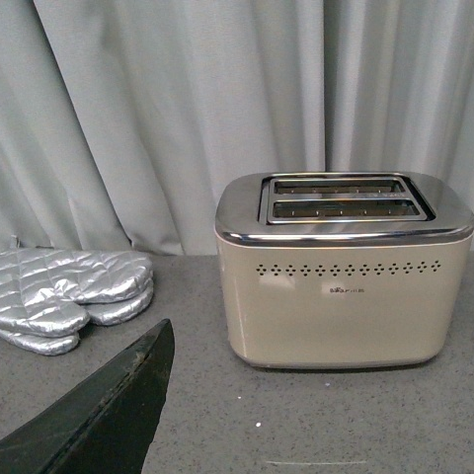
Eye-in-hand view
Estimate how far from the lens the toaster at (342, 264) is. approximately 35.0 cm
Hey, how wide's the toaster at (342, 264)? approximately 23.1 cm
